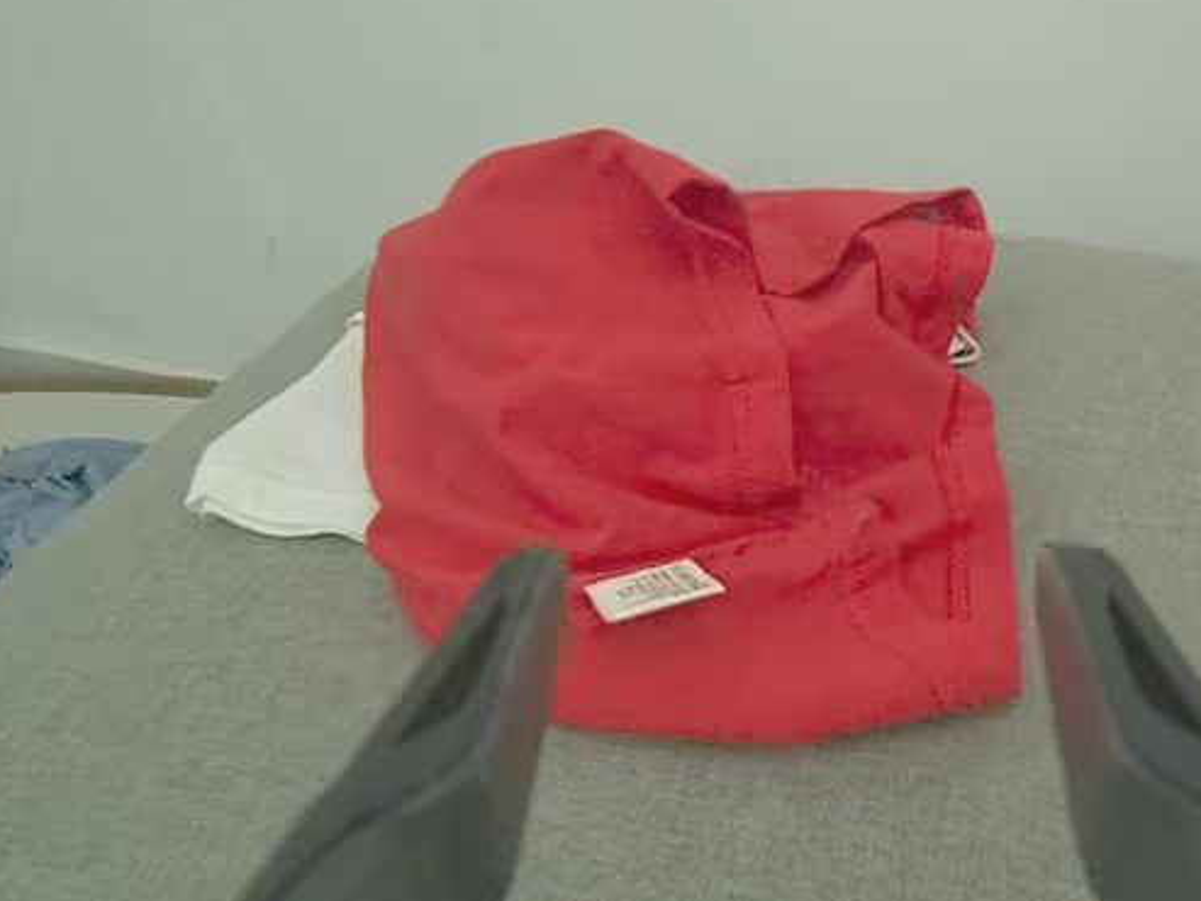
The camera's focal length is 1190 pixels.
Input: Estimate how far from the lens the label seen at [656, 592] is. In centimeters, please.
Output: 27.5 cm
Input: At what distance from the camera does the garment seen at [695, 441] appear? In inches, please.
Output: 12.3 in
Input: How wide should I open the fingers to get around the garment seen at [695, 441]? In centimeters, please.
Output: 17.9 cm
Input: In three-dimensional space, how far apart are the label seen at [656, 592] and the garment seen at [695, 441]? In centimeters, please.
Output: 5.3 cm
